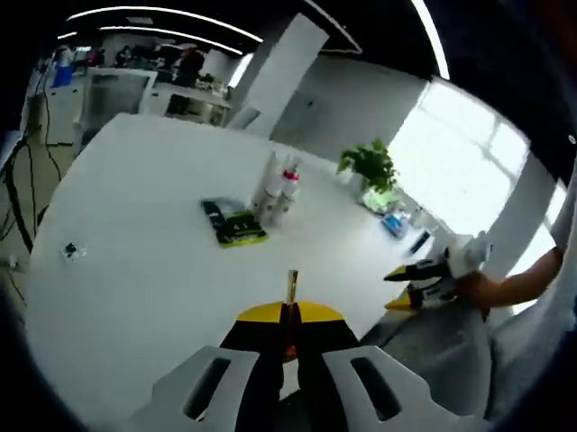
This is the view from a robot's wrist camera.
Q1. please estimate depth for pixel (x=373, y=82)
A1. About 227.9 centimeters

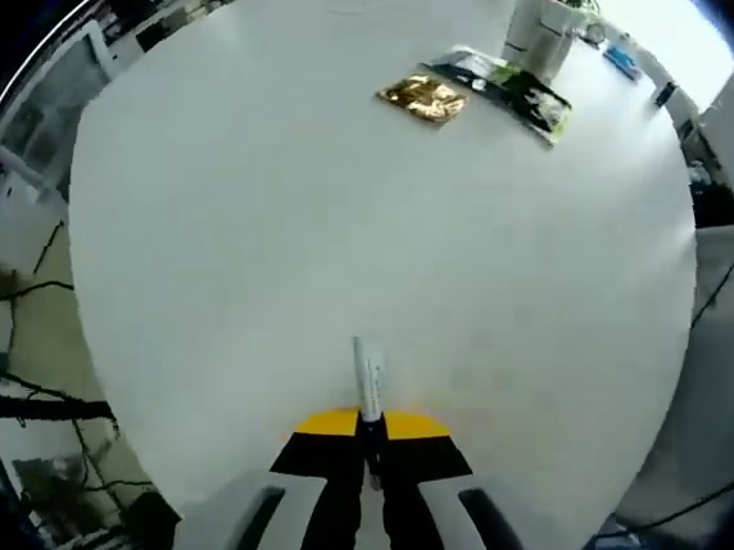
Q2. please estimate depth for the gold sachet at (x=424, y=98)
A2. About 19.3 centimeters

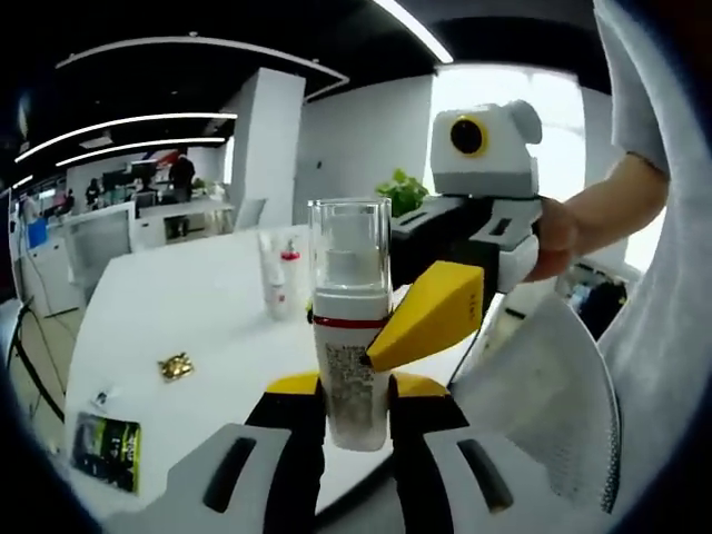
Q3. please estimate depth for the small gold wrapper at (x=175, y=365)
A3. About 28.1 centimeters

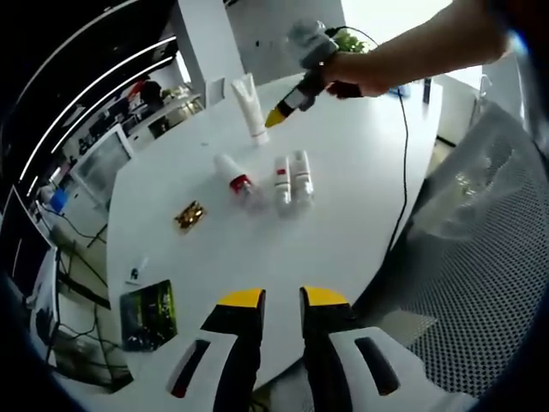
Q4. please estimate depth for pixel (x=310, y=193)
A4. About 27.6 centimeters

